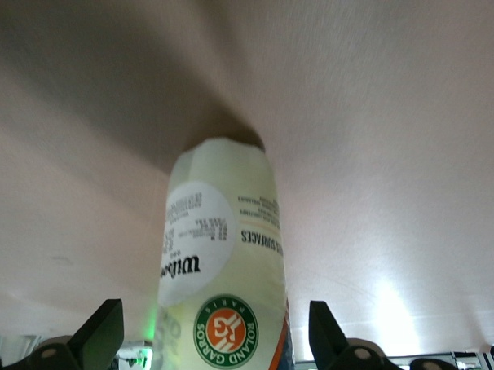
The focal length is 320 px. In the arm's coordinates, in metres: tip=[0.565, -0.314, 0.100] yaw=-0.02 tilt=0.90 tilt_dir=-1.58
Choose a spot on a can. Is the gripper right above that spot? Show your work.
Can: pixel (221, 301)
Spot straight below the gripper: (215, 159)
Gap right in the image: about 0.004 m
Gap up in the image: about 0.024 m (as if seen from straight overhead; perspective puts the point's pixel below the landing spot)
Image right, in the arm's axes = (cos(yaw), sin(yaw)) = (cos(-0.02), sin(-0.02)) = (1.000, -0.020)
Image up, in the arm's axes = (-sin(yaw), cos(yaw)) = (0.020, 1.000)
Move = gap right * image right + gap up * image up = 0.004 * (1.000, -0.020) + 0.024 * (0.020, 1.000) = (0.004, 0.024) m
New position = tip + move = (0.565, -0.314) + (0.004, 0.024) = (0.569, -0.290) m
Length of the move = sqrt(0.004^2 + 0.024^2) = 0.024 m
Lined up (within 0.02 m)? 0.024 >= 0.02, so no
